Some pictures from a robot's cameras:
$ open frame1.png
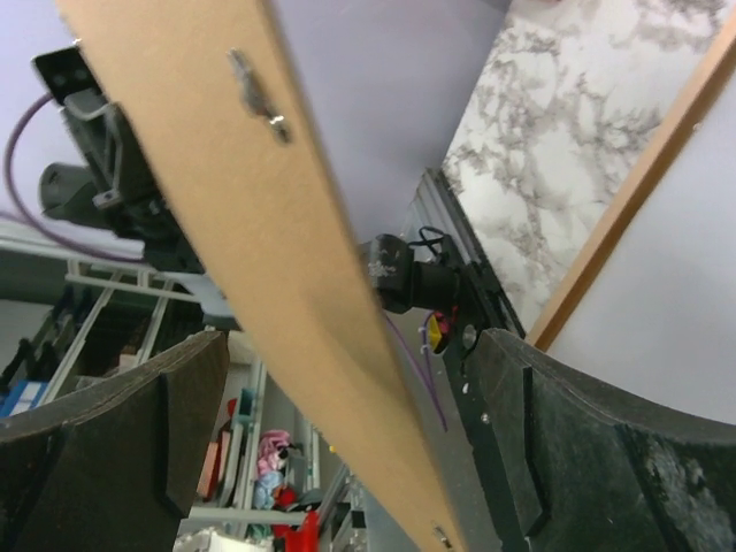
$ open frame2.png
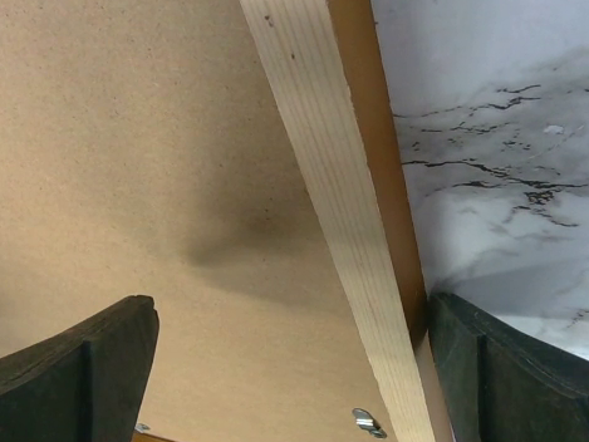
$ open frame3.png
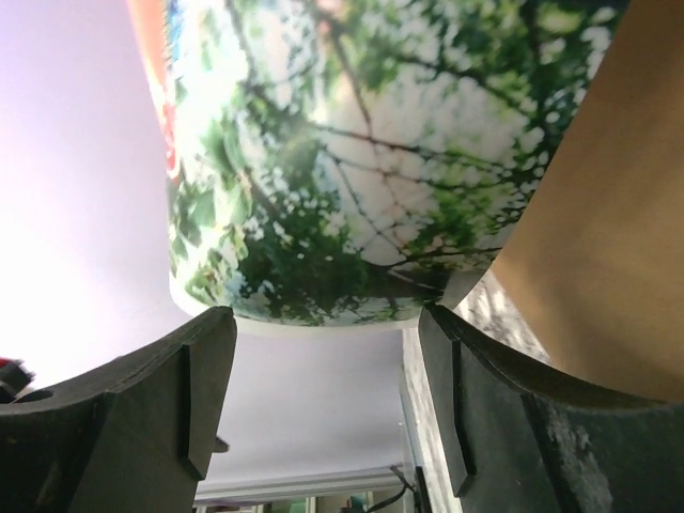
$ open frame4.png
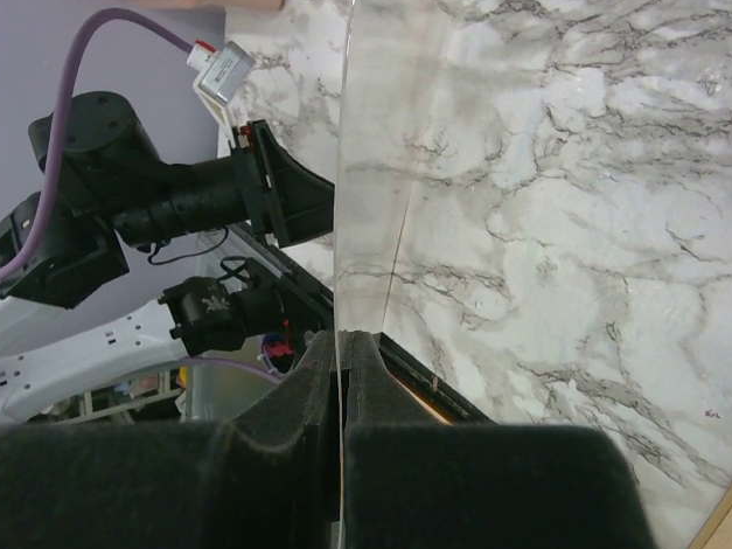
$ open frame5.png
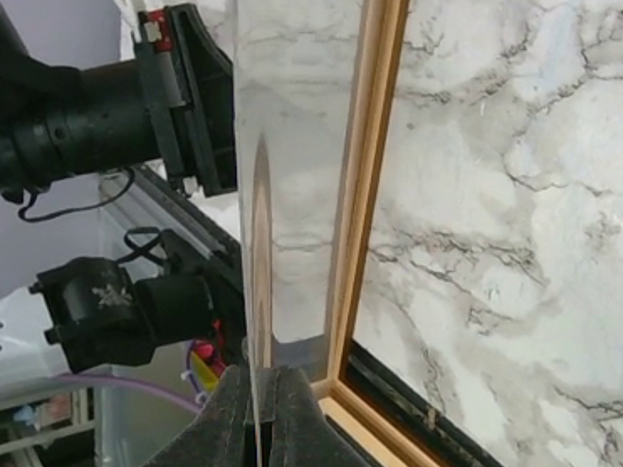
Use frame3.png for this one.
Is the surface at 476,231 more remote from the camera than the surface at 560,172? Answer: No
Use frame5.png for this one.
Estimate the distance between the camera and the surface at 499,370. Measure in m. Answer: Close to 0.3 meters.
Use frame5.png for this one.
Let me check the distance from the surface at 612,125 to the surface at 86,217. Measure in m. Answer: Looks like 0.7 meters.
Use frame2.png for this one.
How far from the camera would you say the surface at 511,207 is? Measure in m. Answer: Maybe 0.1 meters.
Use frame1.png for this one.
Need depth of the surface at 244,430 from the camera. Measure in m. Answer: The camera is 2.2 meters from the surface at 244,430.
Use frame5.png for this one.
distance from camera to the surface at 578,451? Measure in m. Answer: That's 0.3 meters.
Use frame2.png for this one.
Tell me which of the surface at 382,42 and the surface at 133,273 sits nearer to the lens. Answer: That's the surface at 382,42.
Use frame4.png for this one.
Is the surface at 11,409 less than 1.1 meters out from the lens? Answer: Yes
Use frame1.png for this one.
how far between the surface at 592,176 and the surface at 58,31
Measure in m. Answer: Approximately 0.7 meters.
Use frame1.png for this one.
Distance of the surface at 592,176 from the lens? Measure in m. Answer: Its depth is about 0.4 meters.
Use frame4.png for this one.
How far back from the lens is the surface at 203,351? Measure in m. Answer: I'd estimate 0.5 meters.
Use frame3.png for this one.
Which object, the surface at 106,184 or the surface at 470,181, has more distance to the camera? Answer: the surface at 106,184
